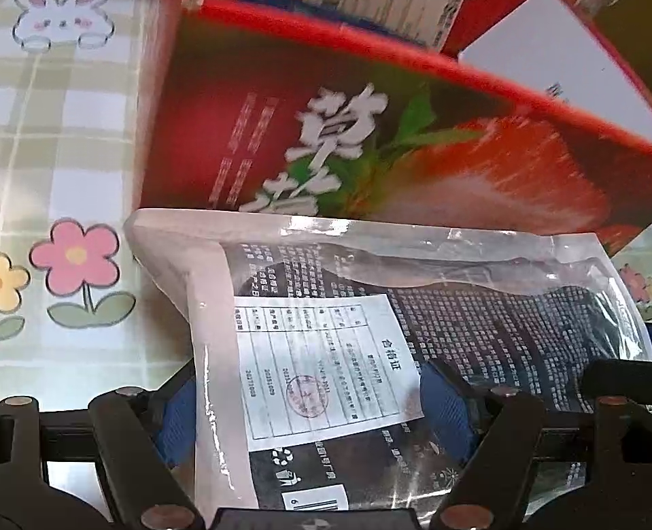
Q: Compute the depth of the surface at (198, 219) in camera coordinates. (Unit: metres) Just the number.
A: 0.169
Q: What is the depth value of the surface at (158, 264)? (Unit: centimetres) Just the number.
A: 16.1
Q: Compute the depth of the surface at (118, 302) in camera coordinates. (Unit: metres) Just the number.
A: 0.197
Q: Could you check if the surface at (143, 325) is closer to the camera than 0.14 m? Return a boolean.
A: false
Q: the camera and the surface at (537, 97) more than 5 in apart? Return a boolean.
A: true
